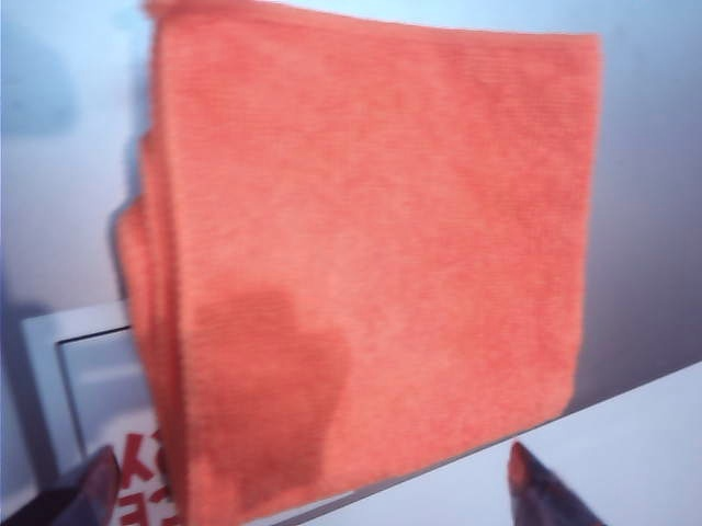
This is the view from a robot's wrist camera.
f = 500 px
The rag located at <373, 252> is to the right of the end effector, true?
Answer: Yes.
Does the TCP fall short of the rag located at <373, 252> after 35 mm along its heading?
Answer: Yes.
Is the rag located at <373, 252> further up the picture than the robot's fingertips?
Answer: Yes.
